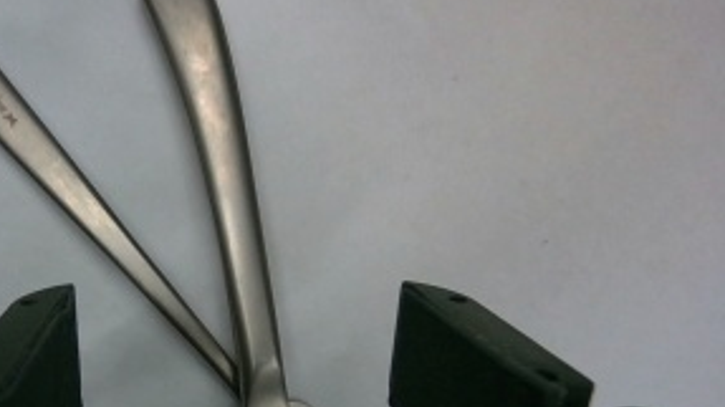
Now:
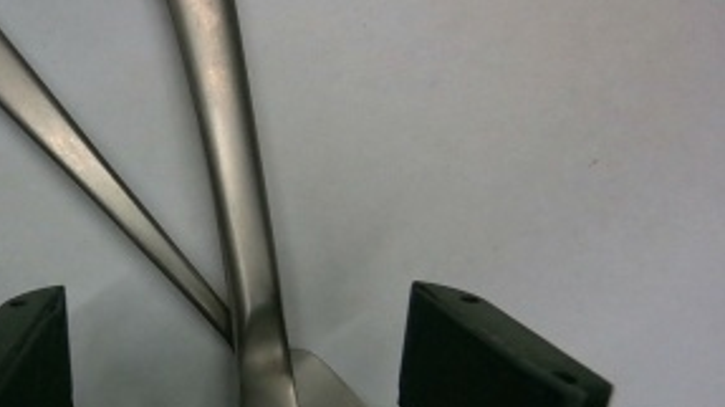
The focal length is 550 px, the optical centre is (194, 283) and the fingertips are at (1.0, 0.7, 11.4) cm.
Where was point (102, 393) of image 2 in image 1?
out of view
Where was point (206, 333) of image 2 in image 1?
[213, 383]
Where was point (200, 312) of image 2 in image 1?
[209, 363]
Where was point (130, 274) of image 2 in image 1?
[135, 317]
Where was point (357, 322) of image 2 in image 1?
[346, 376]
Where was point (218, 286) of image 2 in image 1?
[225, 344]
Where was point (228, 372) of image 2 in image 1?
out of view
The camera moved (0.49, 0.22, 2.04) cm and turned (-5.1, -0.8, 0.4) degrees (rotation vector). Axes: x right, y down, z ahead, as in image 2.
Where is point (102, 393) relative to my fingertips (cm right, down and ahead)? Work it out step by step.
Match in image 1: out of view, so can't triangulate
Depth ≈ 12.1 cm
Right of the camera = (x - centre x) * depth / focal length = (102 - 194) * 12.1 / 550 = -2.0 cm
Down from the camera = (y - centre y) * depth / focal length = (393 - 283) * 12.1 / 550 = 2.4 cm
Offset = (right, down, depth) - fingertips = (-2.0, 2.4, 12.1) - (1.0, 0.7, 11.4) = (-3.0, 1.7, 0.7) cm
If I closed now, would that point be between the fingertips? no
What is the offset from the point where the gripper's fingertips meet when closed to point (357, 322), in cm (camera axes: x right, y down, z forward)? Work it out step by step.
Match in image 1: (346, 376)
Lens distortion: small
Without the rotation = (346, 376) rotated by (5.1, 0.8, -0.4) degrees = (353, 325)
Shift in x = 353 - 357 = -4 px, too small to triangulate
Depth ≈ 12.6 cm
Right of the camera = (x - centre x) * depth / focal length = (357 - 194) * 12.6 / 550 = 3.7 cm
Down from the camera = (y - centre y) * depth / focal length = (322 - 283) * 12.6 / 550 = 0.9 cm
Offset = (right, down, depth) - fingertips = (3.7, 0.9, 12.6) - (1.0, 0.7, 11.4) = (2.7, 0.2, 1.2) cm
If I closed now, would that point be between the fingertips? maybe
